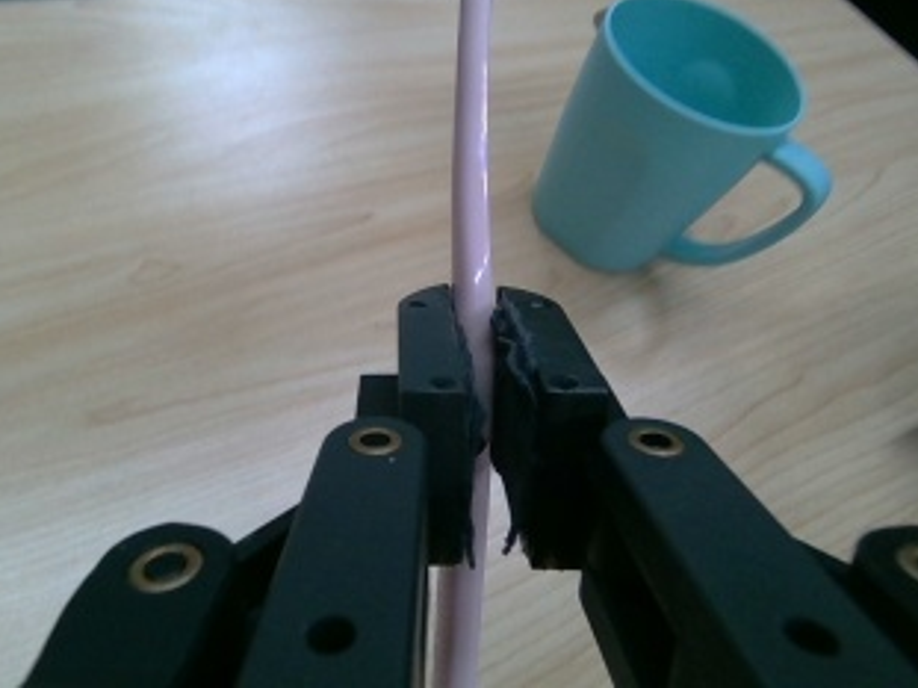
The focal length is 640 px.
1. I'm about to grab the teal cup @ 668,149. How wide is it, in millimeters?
My estimate is 108 mm.
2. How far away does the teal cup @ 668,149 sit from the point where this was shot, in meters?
I'd estimate 0.245 m.
